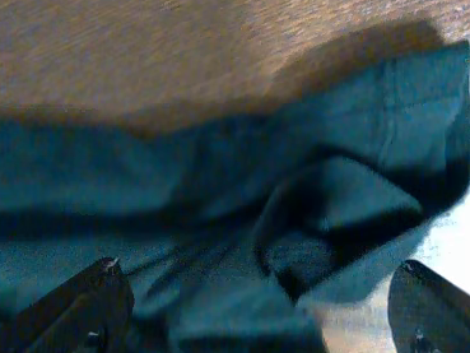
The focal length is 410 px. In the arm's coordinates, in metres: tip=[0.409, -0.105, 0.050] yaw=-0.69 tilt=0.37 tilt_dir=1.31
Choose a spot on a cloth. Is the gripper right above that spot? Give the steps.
Cloth: pixel (259, 214)
Going straight down, the gripper lands at: (281, 252)
Gap right in the image ≈ -0.009 m
Gap up in the image ≈ 0.012 m
Image right, in the arm's axes = (cos(yaw), sin(yaw)) = (cos(-0.69), sin(-0.69)) = (0.771, -0.637)
Image up, in the arm's axes = (-sin(yaw), cos(yaw)) = (0.637, 0.771)
Move = gap right * image right + gap up * image up = -0.009 * (0.771, -0.637) + 0.012 * (0.637, 0.771) = (0.001, 0.015) m
New position = tip + move = (0.409, -0.105) + (0.001, 0.015) = (0.410, -0.090) m
Length of the move = sqrt(0.001^2 + 0.015^2) = 0.015 m
Lined up (within 0.02 m)? 0.015 < 0.02, so yes
